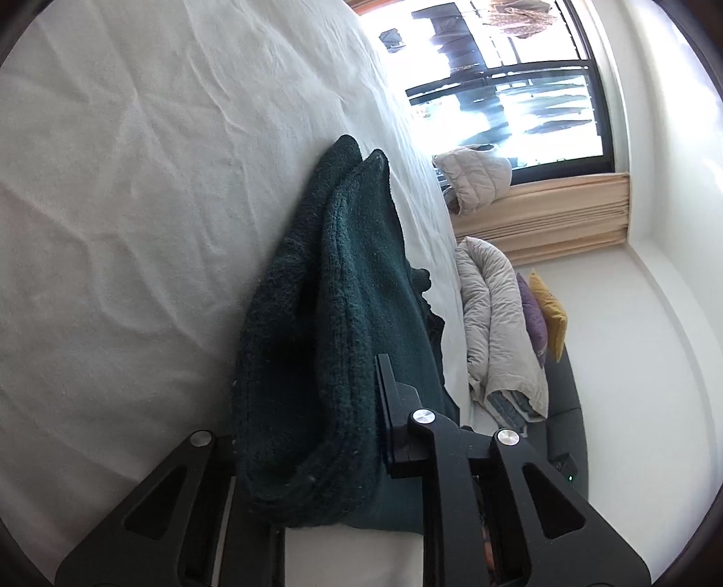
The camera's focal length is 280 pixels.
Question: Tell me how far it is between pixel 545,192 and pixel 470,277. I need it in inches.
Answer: 78.7 inches

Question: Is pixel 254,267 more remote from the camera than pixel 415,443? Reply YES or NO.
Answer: YES

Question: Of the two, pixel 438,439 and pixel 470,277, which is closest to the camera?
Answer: pixel 438,439

